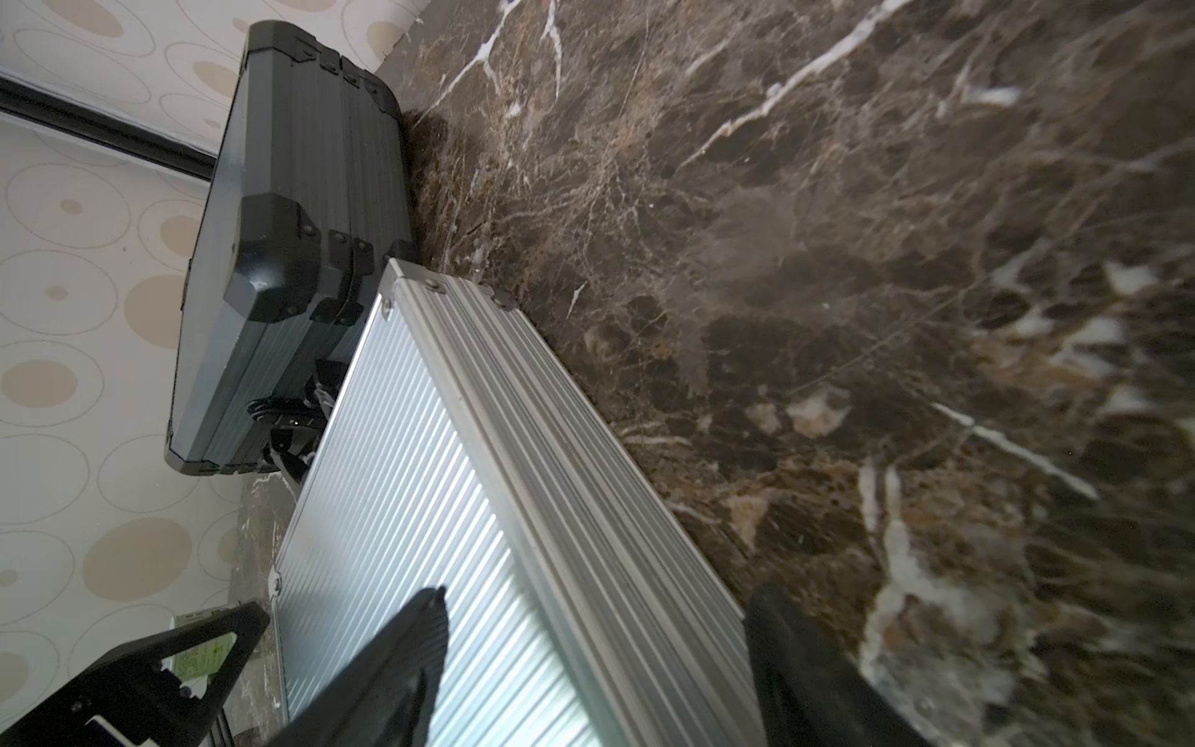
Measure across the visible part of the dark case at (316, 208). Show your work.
True size ≈ 35.5 cm
Opposite edges: (250, 471), (353, 64)
Apparent size = √((353 - 250)² + (471 - 64)²) = 420 px
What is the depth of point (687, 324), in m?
0.152
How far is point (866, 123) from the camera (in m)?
0.120
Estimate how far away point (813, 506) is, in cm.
11.8
